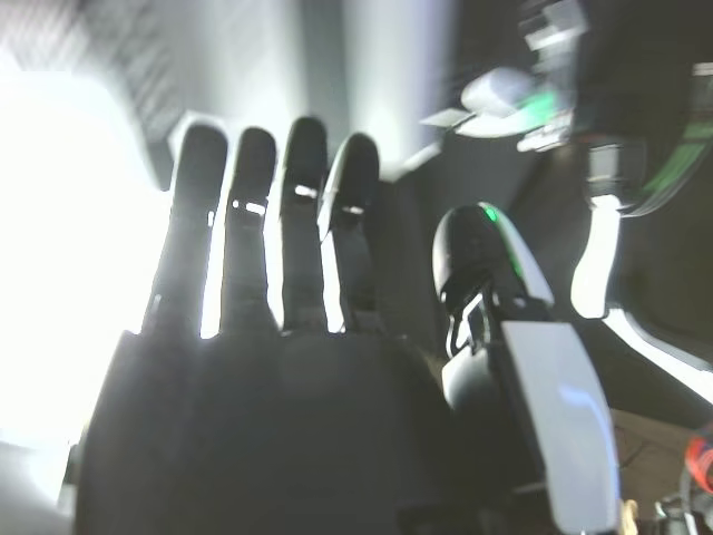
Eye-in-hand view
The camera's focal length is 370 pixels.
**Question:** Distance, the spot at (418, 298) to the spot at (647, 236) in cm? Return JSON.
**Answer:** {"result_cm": 74.6}

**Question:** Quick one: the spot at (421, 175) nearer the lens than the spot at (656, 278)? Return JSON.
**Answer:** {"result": false}

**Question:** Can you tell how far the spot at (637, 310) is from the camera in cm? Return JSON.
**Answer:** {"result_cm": 64.3}

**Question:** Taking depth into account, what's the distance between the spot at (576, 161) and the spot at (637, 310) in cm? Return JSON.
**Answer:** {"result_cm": 44.9}

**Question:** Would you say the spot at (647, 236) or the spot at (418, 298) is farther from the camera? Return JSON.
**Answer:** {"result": "spot at (418, 298)"}

